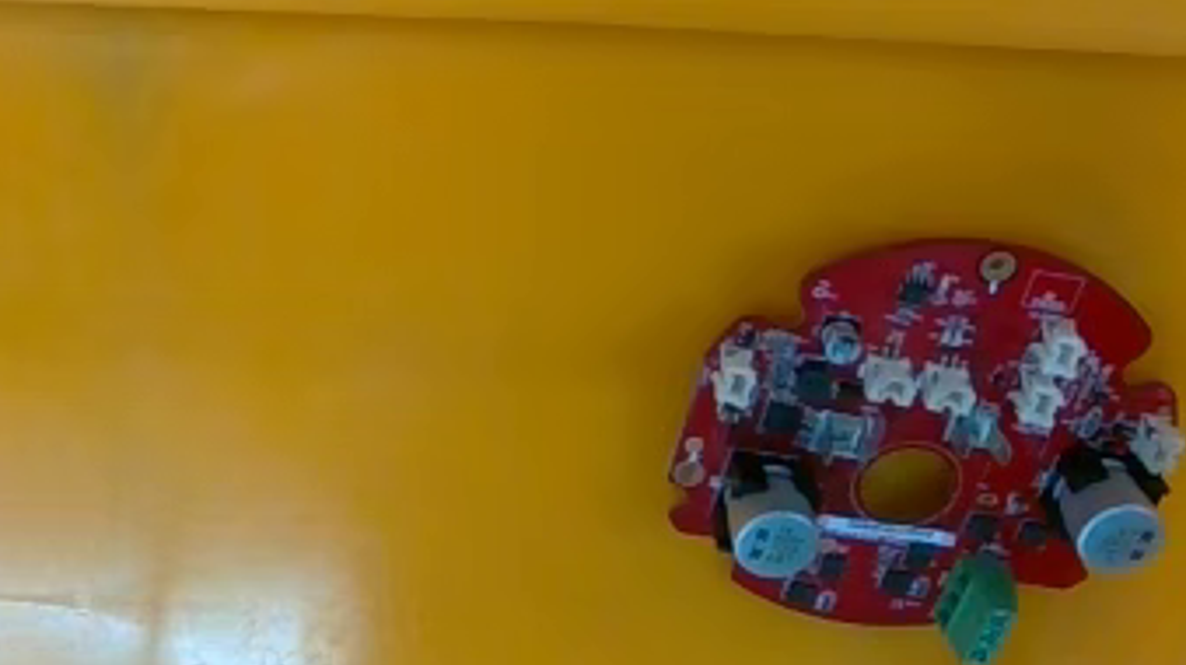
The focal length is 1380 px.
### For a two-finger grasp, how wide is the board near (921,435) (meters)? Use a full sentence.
The physical width of the board near (921,435) comes out to 0.087 m.

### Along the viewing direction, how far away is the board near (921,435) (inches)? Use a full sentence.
Measured from the camera, the board near (921,435) is 10.2 in away.

